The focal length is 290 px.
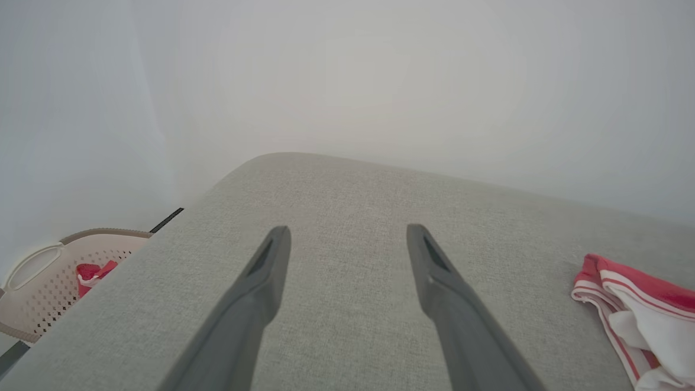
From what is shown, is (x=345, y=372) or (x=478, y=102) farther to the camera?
(x=478, y=102)

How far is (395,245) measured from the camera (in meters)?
0.301

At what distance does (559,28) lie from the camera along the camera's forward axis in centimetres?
43.9

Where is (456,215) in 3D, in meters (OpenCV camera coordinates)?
(0.127, 0.024, 0.342)

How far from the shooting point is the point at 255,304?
7.3 cm

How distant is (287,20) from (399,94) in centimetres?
24.6

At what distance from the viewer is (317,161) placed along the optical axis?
1.500 feet

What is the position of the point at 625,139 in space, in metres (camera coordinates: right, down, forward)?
(0.500, -0.100, 0.498)

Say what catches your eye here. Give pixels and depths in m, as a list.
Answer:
- garment (655, 311): 0.216 m

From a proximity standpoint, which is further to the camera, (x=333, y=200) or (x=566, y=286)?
(x=333, y=200)

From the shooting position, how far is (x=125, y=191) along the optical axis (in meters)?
0.710

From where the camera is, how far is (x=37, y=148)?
50.2 cm

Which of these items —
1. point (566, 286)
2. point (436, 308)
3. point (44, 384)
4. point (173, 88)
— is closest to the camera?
point (436, 308)

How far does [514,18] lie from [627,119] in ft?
0.891

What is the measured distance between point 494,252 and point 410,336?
0.132 m

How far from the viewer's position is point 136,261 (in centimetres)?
27.8

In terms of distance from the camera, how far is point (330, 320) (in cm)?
23.4

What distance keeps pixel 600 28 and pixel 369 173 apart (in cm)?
43.3
